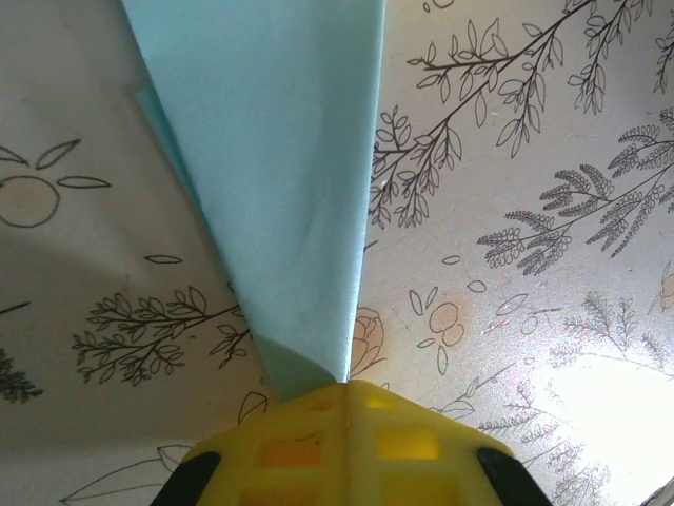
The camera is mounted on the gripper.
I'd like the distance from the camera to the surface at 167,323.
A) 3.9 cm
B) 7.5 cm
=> B)
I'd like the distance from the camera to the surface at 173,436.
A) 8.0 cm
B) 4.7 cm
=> A)
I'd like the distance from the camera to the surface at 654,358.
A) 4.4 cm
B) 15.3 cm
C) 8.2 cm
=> B)
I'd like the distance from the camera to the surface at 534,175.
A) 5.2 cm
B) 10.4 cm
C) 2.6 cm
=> B)
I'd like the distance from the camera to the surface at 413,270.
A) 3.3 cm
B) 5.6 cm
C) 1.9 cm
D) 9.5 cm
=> D)
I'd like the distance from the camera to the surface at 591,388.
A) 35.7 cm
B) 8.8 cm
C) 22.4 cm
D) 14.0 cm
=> D)
